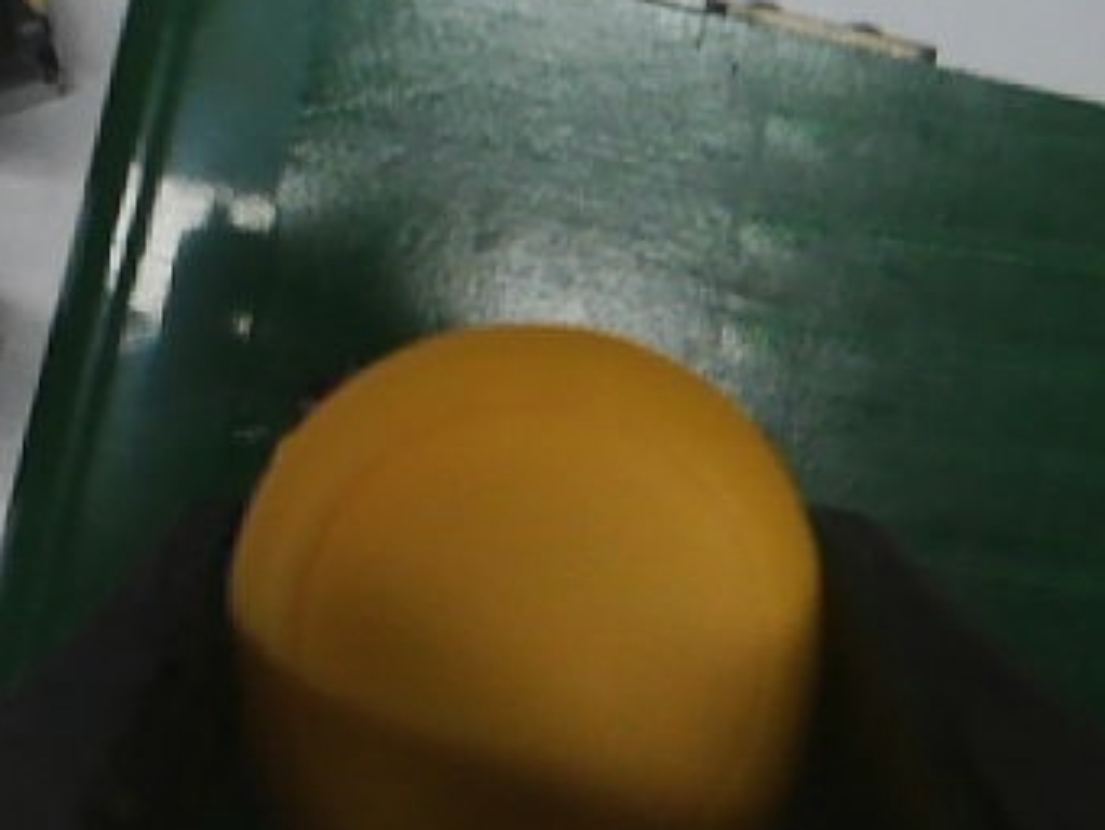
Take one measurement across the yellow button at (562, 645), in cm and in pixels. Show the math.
Actual size ≈ 3.9 cm
Opposite edges: (241, 645), (814, 645)
Size in the image = 814 - 241 = 573 px
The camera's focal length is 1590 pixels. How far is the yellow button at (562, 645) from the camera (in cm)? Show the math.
Distance = focal length * actual size / size in the image = 1590 * 3.9 / 573 = 10.8 cm
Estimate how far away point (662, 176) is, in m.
0.224
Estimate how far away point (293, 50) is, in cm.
21.9
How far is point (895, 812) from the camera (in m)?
0.093
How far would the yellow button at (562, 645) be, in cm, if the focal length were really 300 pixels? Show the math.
Distance = focal length * actual size / size in the image = 300 * 3.9 / 573 = 2.0 cm
